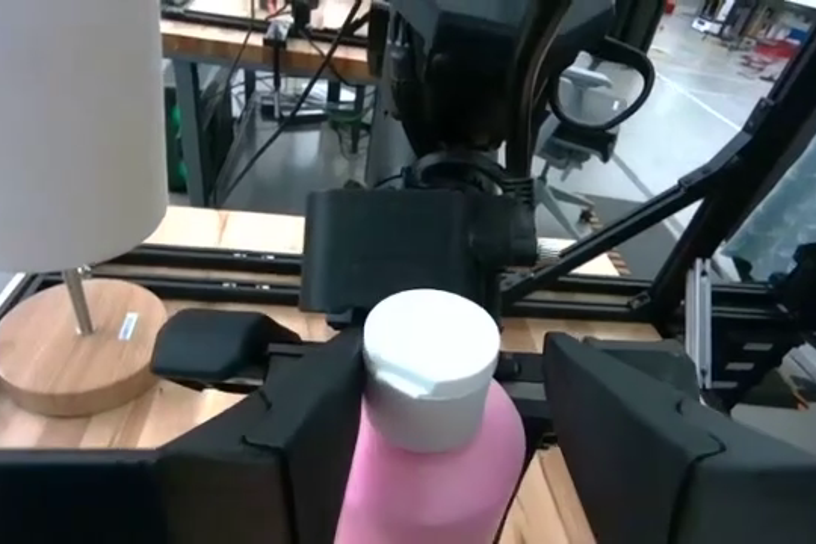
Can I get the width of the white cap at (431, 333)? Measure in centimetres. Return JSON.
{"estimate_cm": 2.4}
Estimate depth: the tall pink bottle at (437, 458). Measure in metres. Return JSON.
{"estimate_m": 0.104}
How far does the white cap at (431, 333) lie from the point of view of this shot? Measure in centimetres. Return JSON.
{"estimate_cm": 9.9}
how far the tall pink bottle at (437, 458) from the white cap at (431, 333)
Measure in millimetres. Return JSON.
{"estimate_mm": 28}
